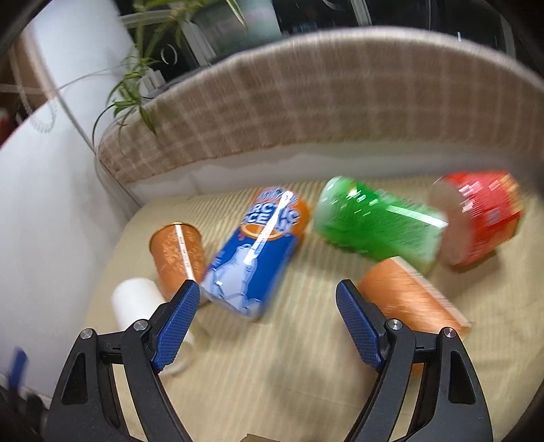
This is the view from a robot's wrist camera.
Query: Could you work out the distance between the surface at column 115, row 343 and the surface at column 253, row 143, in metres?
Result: 0.271
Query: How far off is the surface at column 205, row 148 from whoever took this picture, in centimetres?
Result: 29.6
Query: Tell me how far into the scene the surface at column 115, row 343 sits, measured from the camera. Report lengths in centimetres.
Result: 5.9
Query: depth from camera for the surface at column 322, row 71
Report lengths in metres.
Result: 0.170
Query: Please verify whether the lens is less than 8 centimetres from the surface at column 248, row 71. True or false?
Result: False
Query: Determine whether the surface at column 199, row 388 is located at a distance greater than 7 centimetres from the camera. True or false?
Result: True
